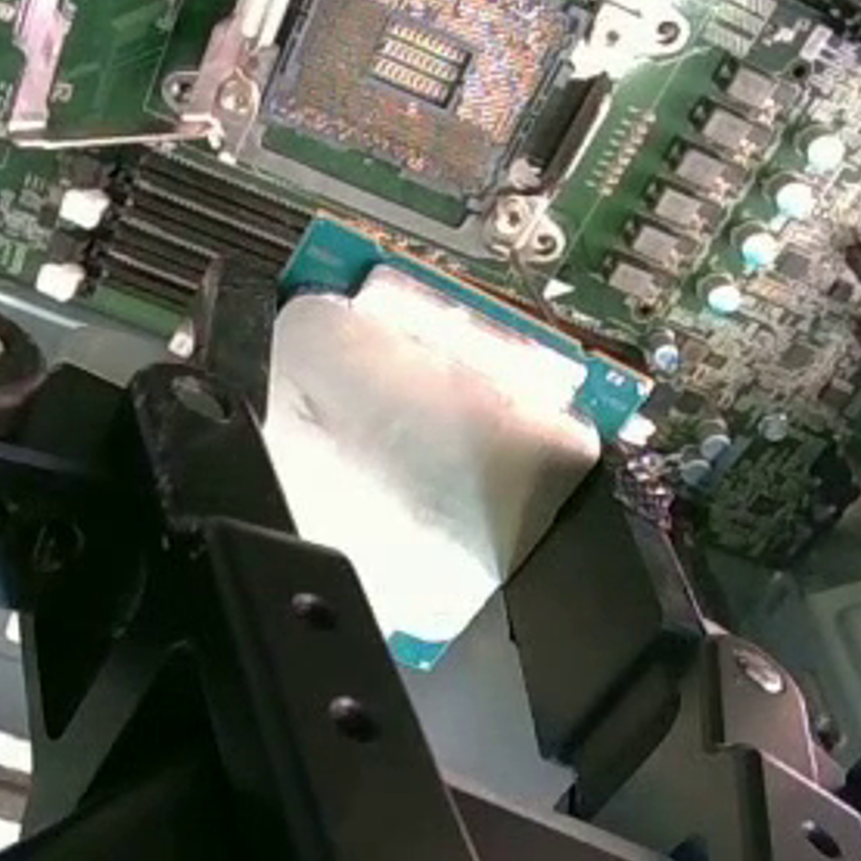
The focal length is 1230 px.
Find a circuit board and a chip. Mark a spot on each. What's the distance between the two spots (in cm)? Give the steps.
Circuit board: pixel (685, 45), depth ≈ 27.2 cm
Chip: pixel (421, 60), depth ≈ 27.5 cm
Difference in the image plane ≈ 5.9 cm
Depth difference = 27.5 - 27.2 = 0.3 cm
Straight-line distance = √(difference in the image plane² + depth difference²) = √(5.9² + 0.3²) = 5.9 cm
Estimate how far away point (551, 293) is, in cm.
30.9
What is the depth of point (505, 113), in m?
0.282
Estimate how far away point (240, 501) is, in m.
0.101
